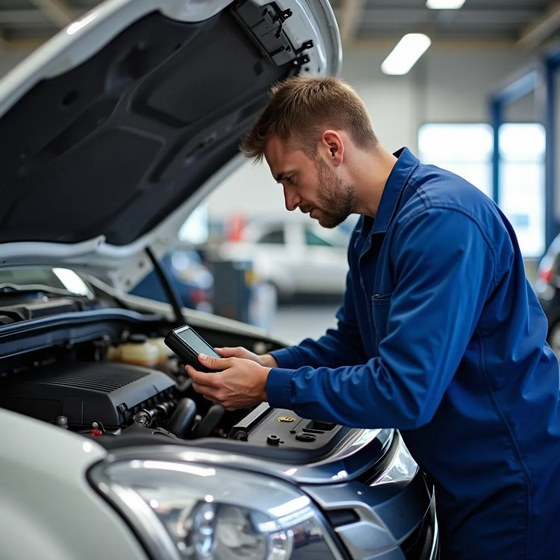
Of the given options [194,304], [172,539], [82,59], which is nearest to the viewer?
[172,539]

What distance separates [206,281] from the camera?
6812mm

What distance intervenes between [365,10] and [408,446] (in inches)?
367

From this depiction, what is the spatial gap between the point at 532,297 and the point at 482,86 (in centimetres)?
1144

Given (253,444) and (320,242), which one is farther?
(320,242)

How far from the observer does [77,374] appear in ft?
5.78

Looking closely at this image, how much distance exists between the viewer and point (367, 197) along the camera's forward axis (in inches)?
58.4

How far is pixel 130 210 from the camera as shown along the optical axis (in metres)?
2.21

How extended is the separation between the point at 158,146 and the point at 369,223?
0.76m

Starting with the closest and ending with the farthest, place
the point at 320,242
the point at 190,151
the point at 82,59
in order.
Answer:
the point at 82,59, the point at 190,151, the point at 320,242

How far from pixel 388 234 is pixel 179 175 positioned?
1069 mm

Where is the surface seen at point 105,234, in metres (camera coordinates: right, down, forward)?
(-0.63, -0.16, 2.25)

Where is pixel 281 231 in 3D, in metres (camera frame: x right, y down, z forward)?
(0.02, -0.76, 9.71)

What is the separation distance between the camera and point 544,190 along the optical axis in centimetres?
855

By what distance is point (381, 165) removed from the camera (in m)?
1.48

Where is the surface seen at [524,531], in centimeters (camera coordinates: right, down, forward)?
(52, 54, 132)

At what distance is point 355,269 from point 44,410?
35.4 inches

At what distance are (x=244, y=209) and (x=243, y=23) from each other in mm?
10943

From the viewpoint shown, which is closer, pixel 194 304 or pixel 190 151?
pixel 190 151

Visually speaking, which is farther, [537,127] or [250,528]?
[537,127]

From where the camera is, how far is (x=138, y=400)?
1675 mm

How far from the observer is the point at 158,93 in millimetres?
1667

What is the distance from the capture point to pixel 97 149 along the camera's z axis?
1.75 metres
